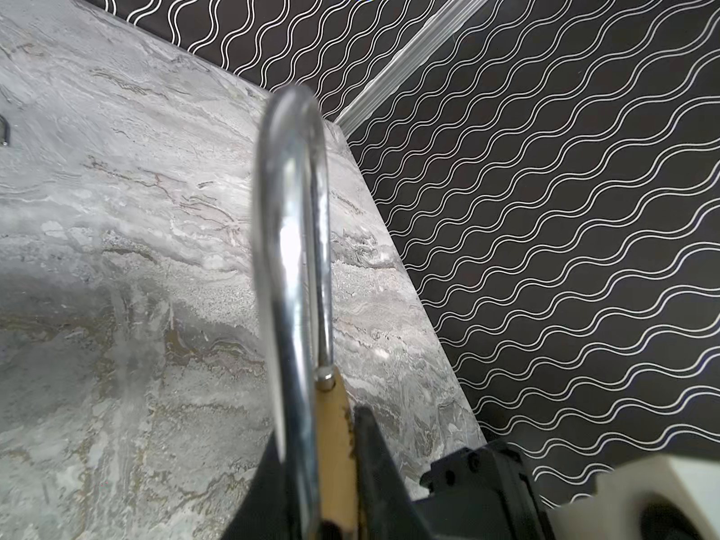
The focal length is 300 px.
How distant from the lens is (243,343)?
28.7cm

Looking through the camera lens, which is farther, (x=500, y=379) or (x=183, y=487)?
(x=500, y=379)

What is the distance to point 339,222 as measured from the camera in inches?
20.47

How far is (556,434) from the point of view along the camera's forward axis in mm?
572

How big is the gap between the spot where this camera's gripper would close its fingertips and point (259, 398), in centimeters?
21.0

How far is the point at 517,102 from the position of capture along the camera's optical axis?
1.845 ft

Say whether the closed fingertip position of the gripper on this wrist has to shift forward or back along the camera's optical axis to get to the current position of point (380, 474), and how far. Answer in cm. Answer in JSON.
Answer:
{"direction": "back", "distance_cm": 3.0}

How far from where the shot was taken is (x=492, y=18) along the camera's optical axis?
57.5 cm

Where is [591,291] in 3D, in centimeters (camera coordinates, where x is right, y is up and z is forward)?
(36.7, -3.0, 52.7)

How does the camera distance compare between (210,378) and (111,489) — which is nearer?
(111,489)

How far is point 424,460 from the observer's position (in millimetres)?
430

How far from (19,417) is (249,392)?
149 millimetres

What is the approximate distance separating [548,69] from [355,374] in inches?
22.41

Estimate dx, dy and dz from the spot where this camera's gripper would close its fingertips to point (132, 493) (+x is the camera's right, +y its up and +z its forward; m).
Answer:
(-0.135, -0.087, 0.089)

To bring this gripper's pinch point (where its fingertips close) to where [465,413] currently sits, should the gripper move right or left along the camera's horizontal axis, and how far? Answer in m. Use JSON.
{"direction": "right", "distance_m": 0.193}

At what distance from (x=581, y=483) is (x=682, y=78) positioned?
1.946ft

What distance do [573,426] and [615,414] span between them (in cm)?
6.3

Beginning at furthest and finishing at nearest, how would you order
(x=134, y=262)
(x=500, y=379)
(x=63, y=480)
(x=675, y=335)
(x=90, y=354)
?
(x=500, y=379) → (x=675, y=335) → (x=134, y=262) → (x=90, y=354) → (x=63, y=480)

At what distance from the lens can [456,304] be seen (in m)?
0.649

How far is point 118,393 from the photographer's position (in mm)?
197

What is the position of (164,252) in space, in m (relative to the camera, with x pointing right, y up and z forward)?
(-0.179, 0.015, 0.259)

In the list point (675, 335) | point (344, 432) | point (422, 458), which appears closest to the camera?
point (344, 432)

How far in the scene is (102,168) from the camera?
24.3 cm

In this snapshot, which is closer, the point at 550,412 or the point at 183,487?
the point at 183,487

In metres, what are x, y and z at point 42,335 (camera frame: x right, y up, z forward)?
(-0.204, -0.040, 0.176)

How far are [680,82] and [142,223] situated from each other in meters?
0.702

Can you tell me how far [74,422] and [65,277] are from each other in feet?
0.302
